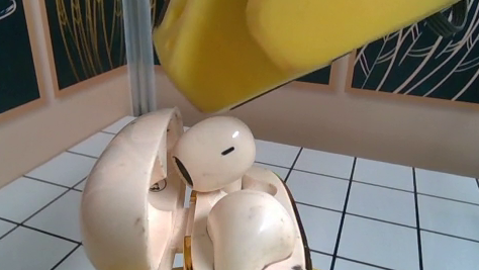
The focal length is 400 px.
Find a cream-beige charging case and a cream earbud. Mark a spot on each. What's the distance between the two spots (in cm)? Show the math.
Cream-beige charging case: pixel (137, 218), depth ≈ 5.9 cm
Cream earbud: pixel (250, 227), depth ≈ 6.5 cm
Offset across the image ≈ 1.7 cm
Depth offset = 6.5 - 5.9 = 0.6 cm
Total distance = √(offset across the image² + depth offset²) = √(1.7² + 0.6²) = 1.8 cm
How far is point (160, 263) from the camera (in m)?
0.069
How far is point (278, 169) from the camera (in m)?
0.688
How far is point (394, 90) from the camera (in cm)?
73.1
